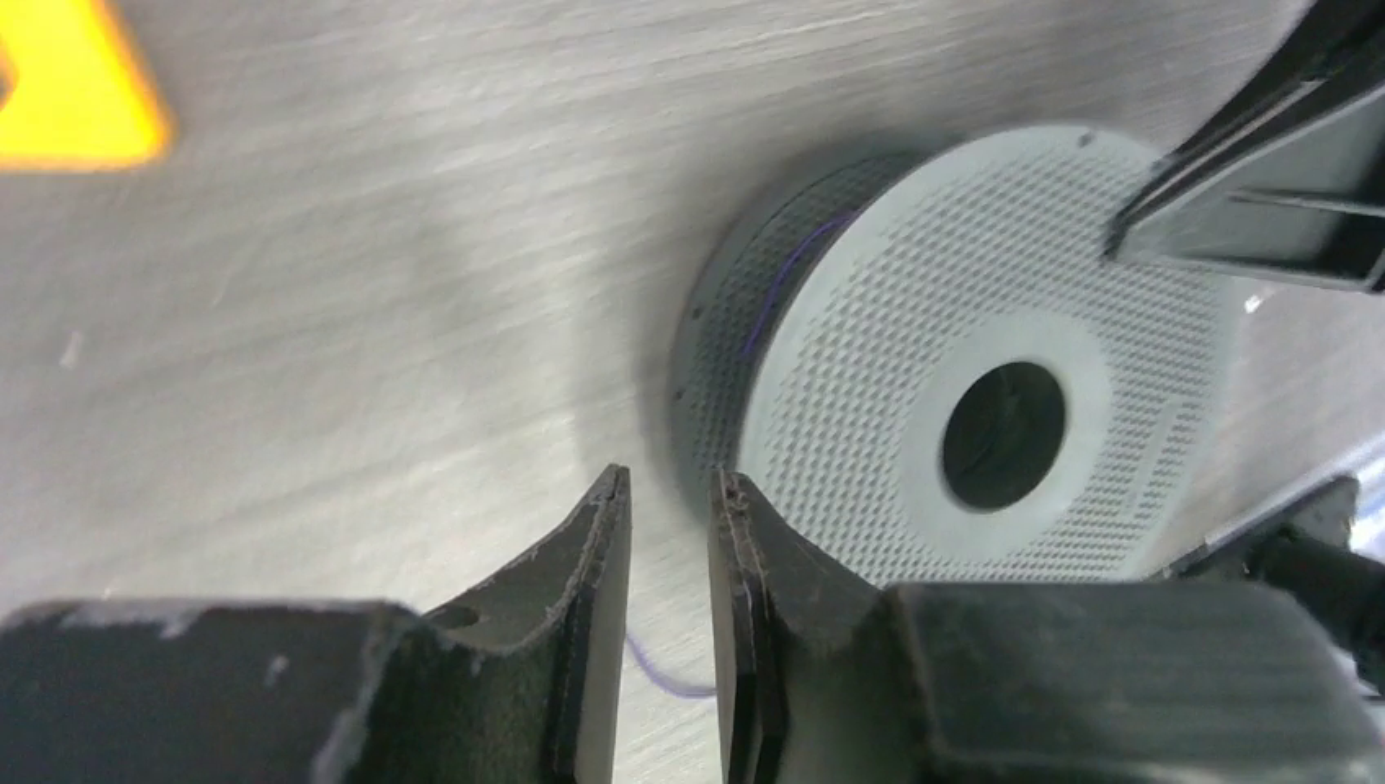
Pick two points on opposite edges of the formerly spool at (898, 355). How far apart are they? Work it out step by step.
Actual size ~ 20.7 cm
Edges: (675, 359), (1229, 350)
Size in pixels = sqrt((1229 - 675)**2 + (359 - 350)**2) = 554 px
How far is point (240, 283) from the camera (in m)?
0.192
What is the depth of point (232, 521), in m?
0.206
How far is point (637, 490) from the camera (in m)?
0.262
